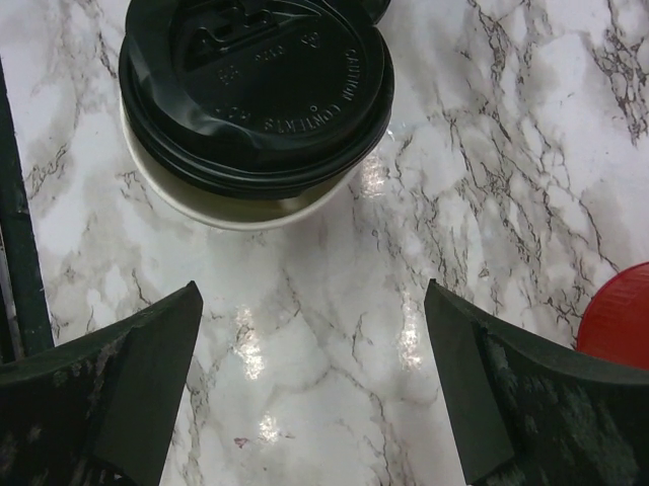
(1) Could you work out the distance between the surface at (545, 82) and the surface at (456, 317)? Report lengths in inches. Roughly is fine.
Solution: Best guess: 8 inches.
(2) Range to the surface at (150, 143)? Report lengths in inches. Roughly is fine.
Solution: I'd estimate 5 inches.
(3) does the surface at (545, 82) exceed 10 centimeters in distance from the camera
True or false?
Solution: true
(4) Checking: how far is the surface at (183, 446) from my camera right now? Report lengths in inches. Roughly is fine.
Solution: 10 inches.
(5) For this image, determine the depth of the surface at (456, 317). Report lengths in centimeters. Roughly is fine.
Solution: 12 centimeters.
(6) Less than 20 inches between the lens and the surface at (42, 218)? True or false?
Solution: true
